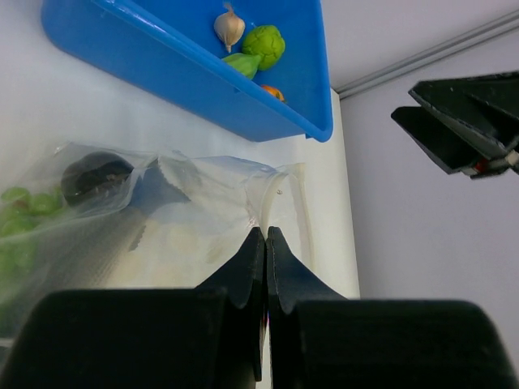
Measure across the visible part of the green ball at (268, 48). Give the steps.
Actual size ≈ 6.4 cm
Endpoints: (251, 30), (278, 59)
Apparent size = √((278 − 251)² + (59 − 30)²) = 40 px
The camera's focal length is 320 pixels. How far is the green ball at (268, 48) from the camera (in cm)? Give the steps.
Distance = focal length × actual size ÷ apparent size = 320 × 6.4 ÷ 40 = 51.2 cm
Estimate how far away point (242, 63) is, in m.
0.471
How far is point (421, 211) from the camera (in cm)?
72.1
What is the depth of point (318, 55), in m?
0.521
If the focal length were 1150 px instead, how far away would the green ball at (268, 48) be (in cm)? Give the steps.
Distance = focal length × actual size ÷ apparent size = 1150 × 6.4 ÷ 40 = 184.0 cm
